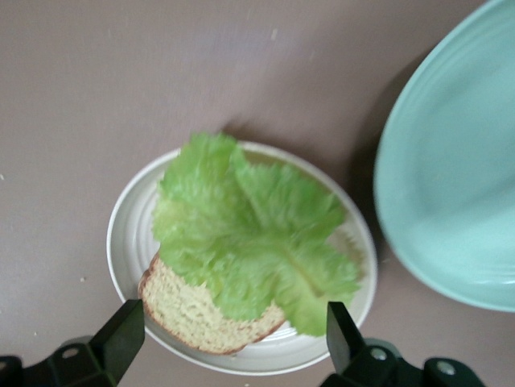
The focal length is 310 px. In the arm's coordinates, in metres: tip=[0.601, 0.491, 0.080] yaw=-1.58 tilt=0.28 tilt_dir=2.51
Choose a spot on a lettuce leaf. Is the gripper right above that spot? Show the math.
Lettuce leaf: pixel (250, 234)
Spot straight below the gripper: (251, 269)
Error right in the image ≈ -0.001 m
Error up in the image ≈ 0.022 m
Image right, in the arm's axes = (cos(yaw), sin(yaw)) = (cos(-1.58), sin(-1.58)) = (-0.009, -1.000)
Image up, in the arm's axes = (-sin(yaw), cos(yaw)) = (1.000, -0.009)
Move = error right · image right + error up · image up = -0.001 · (-0.009, -1.000) + 0.022 · (1.000, -0.009) = (0.022, 0.001) m
Goal = tip + move = (0.601, 0.491) + (0.022, 0.001) = (0.623, 0.492) m
Distance to move = √(0.022² + 0.001²) = 0.022 m
Lined up (within 0.02 m)? 0.022 ≥ 0.02, so no
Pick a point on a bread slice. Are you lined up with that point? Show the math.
Bread slice: pixel (193, 311)
Spot straight below the gripper: (251, 269)
Error right in the image ≈ -0.050 m
Error up in the image ≈ -0.053 m
Image right, in the arm's axes = (cos(yaw), sin(yaw)) = (cos(-1.58), sin(-1.58)) = (-0.009, -1.000)
Image up, in the arm's axes = (-sin(yaw), cos(yaw)) = (1.000, -0.009)
Move = error right · image right + error up · image up = -0.050 · (-0.009, -1.000) + (-0.053) · (1.000, -0.009) = (-0.053, 0.050) m
Goal = tip + move = (0.601, 0.491) + (-0.053, 0.050) = (0.548, 0.541) m
Distance to move = √((-0.053)² + 0.050²) = 0.073 m
Lined up (within 0.02 m)? 0.073 ≥ 0.02, so no
